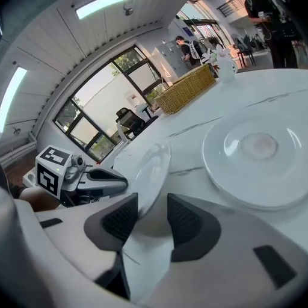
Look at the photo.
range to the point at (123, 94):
92.5 inches
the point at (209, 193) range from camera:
3.6 inches
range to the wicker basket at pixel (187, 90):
12.4 inches
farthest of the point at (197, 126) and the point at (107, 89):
the point at (107, 89)
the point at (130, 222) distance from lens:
3.2 inches
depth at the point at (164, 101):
13.1 inches
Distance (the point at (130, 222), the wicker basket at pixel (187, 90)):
17.3 inches
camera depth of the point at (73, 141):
93.8 inches
